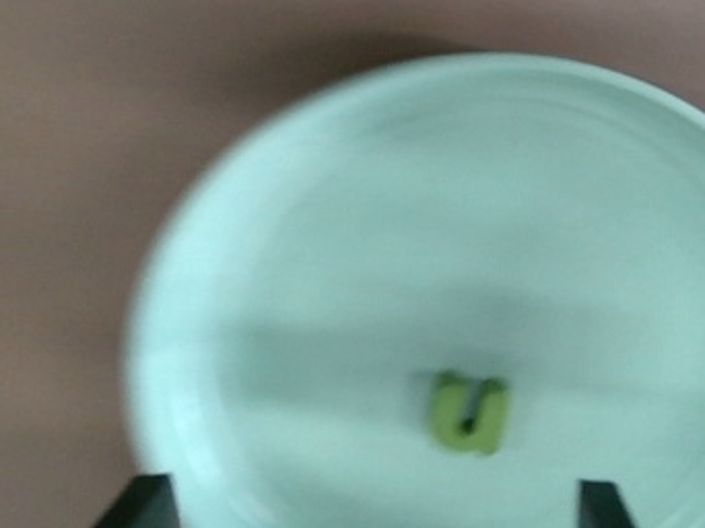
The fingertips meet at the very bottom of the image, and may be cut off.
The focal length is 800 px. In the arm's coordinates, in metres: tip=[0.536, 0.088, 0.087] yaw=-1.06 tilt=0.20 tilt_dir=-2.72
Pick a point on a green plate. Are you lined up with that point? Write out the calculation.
Green plate: pixel (697, 236)
Spot straight below the gripper: (400, 329)
Offset right in the image ≈ 0.086 m
Offset up in the image ≈ 0.031 m
Image right, in the arm's axes = (cos(yaw), sin(yaw)) = (cos(-1.06), sin(-1.06)) = (0.489, -0.872)
Image up, in the arm's axes = (-sin(yaw), cos(yaw)) = (0.872, 0.489)
Move = offset right * image right + offset up * image up = 0.086 * (0.489, -0.872) + 0.031 * (0.872, 0.489) = (0.069, -0.060) m
Goal = tip + move = (0.536, 0.088) + (0.069, -0.060) = (0.605, 0.028) m
Length of the move = sqrt(0.069^2 + (-0.060)^2) = 0.091 m
Lined up (within 0.02 m)? 0.091 >= 0.02, so no
